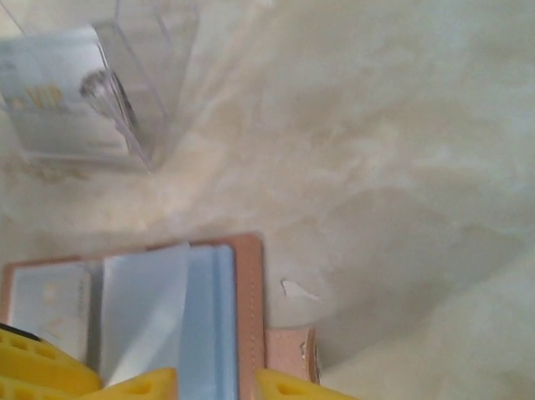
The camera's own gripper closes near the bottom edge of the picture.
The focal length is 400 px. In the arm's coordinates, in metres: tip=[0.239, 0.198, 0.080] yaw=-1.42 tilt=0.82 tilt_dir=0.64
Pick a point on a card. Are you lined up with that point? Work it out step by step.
Card: pixel (55, 294)
Going straight down, the gripper lands at: (299, 369)
Offset right in the picture: about -0.127 m
Offset up in the picture: about 0.035 m
Picture right, in the arm's axes = (cos(yaw), sin(yaw)) = (cos(-1.42), sin(-1.42)) = (0.150, -0.989)
Picture up, in the arm's axes = (-sin(yaw), cos(yaw)) = (0.989, 0.150)
Move = offset right * picture right + offset up * picture up = -0.127 * (0.150, -0.989) + 0.035 * (0.989, 0.150) = (0.016, 0.131) m
Target = tip + move = (0.239, 0.198) + (0.016, 0.131) = (0.255, 0.329) m
Distance to move = sqrt(0.016^2 + 0.131^2) = 0.132 m
Lined up (within 0.02 m)? 0.132 >= 0.02, so no
